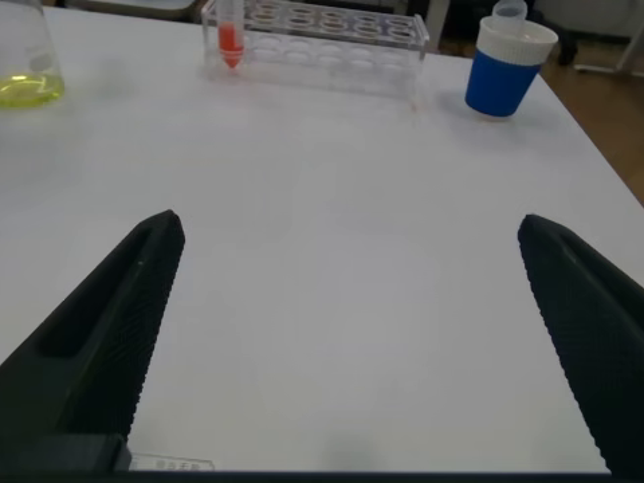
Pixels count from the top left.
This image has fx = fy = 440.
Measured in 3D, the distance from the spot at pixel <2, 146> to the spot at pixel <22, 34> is 9.9 cm.
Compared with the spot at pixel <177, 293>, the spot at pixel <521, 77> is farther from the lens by 17.1 cm.
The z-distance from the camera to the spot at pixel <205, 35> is 49.0 cm.
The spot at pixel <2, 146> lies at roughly 36.8 cm from the camera.
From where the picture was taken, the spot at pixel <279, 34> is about 48.2 cm away.
